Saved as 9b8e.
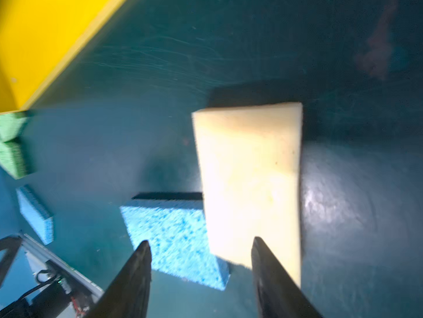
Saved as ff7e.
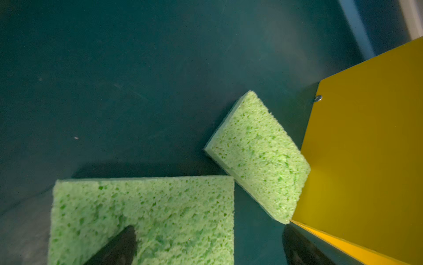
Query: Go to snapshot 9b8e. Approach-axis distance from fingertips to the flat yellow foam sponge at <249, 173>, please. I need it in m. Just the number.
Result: 0.04
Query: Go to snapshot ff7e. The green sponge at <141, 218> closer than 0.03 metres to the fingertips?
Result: No.
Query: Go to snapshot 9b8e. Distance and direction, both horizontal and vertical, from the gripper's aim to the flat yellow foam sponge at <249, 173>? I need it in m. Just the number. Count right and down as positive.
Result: +0.03, -0.01
